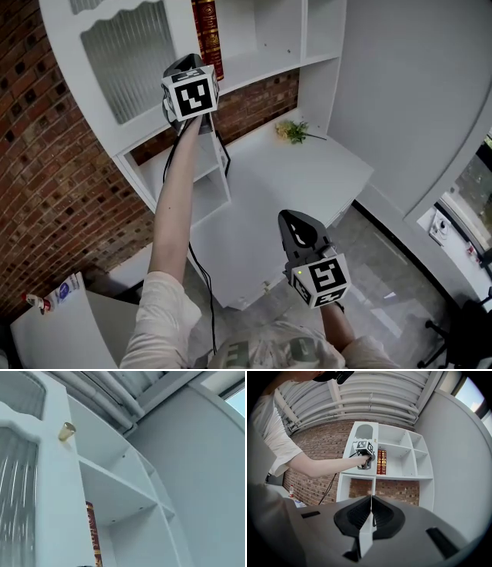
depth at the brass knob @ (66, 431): 17 centimetres
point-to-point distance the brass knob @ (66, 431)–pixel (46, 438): 3 centimetres
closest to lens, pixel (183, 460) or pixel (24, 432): pixel (24, 432)
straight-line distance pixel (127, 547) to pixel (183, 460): 90 centimetres
